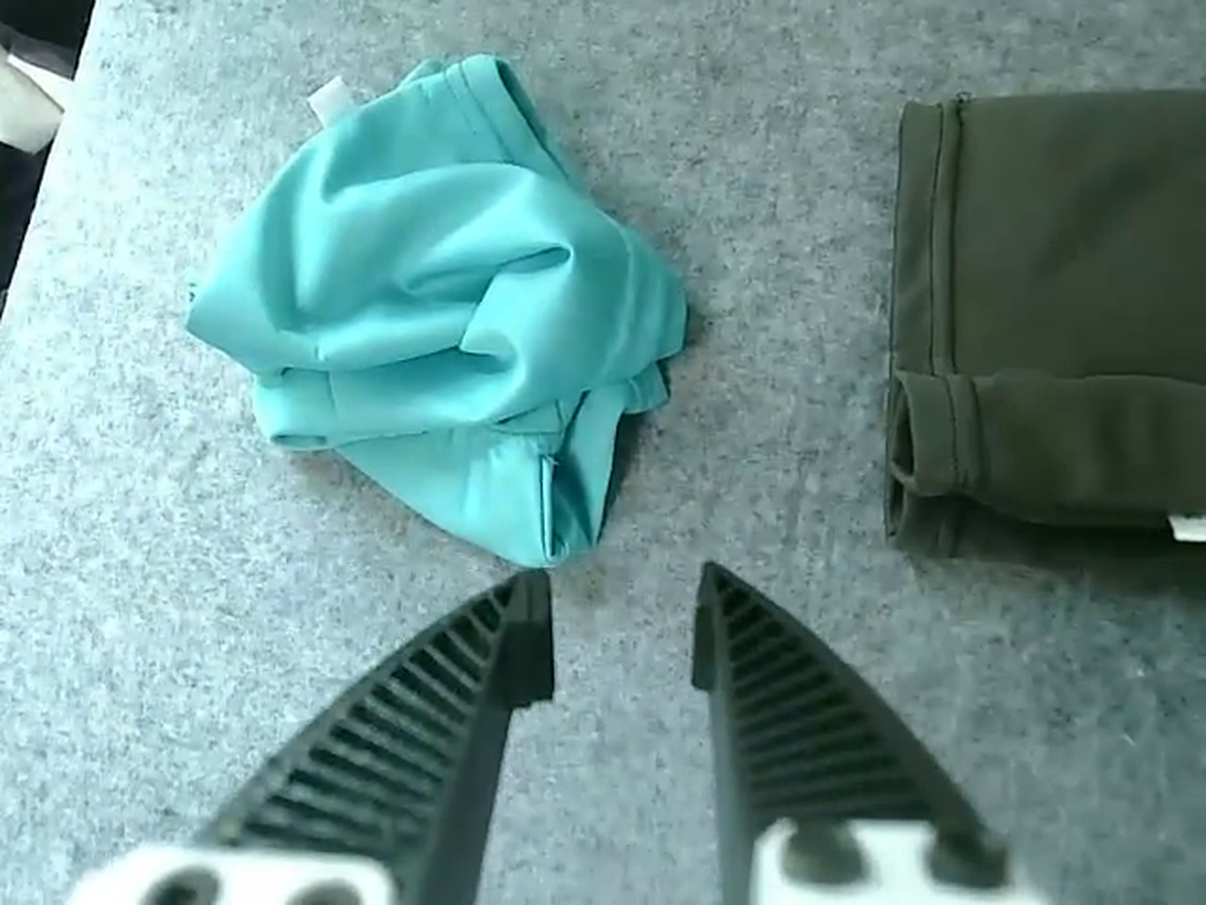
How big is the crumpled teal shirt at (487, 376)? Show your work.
True size ≈ 15.6 cm
Edge pixels: (301, 147), (603, 519)
Size in pixels = sqrt((603 - 301)^2 + (519 - 147)^2) = 479 px
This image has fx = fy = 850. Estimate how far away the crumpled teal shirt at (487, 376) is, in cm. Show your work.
Depth = focal length * true size / size in pixels = 850 * 15.6 / 479 = 27.7 cm
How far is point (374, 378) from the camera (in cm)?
29.7
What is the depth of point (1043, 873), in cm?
25.2
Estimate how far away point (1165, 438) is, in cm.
23.5
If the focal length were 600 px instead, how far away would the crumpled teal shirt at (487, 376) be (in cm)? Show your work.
Depth = focal length * true size / size in pixels = 600 * 15.6 / 479 = 19.5 cm
